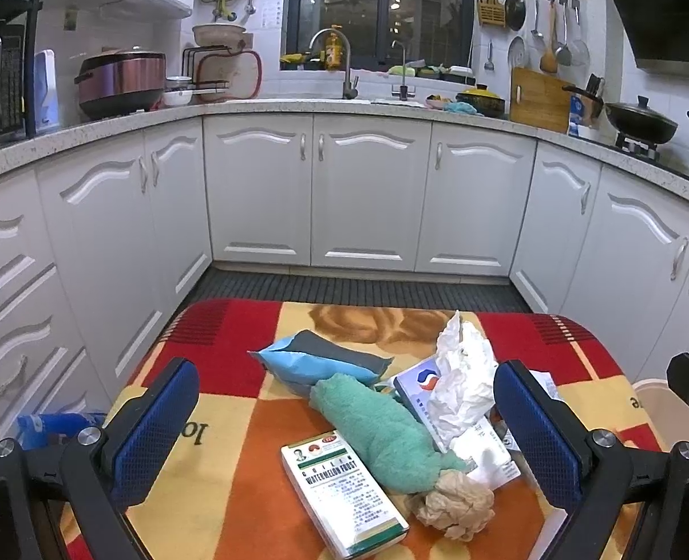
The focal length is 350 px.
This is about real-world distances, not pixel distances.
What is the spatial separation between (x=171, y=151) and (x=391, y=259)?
3.218 feet

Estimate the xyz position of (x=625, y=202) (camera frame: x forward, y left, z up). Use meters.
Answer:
(0.736, -0.783, 0.206)

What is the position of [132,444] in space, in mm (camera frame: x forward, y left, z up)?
(67, 51, -40)

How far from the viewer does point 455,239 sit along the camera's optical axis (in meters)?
1.464

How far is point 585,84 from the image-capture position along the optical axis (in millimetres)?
1248

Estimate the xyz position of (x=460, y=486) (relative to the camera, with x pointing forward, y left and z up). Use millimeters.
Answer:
(192, -74, -135)

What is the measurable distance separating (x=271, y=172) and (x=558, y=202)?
111.0cm

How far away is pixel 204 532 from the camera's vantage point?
195 millimetres

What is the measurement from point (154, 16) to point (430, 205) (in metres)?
1.540

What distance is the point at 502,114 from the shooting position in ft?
4.814

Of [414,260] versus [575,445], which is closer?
[575,445]

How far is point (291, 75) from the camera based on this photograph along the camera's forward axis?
1.609 meters

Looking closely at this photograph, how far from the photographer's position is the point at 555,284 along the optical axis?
1.131 metres

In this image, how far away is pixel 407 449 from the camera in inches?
8.82

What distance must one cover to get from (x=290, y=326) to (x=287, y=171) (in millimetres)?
1040

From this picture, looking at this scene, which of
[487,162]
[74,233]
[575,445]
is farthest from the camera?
[487,162]

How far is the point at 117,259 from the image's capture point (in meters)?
0.788

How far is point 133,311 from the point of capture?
88.6 centimetres

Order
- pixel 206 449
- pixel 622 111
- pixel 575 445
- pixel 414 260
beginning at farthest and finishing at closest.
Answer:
pixel 414 260, pixel 622 111, pixel 206 449, pixel 575 445

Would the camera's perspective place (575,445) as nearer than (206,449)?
Yes

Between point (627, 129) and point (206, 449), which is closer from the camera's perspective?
point (206, 449)

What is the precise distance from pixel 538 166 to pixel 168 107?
1.631 meters

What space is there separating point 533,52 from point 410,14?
2.391 ft
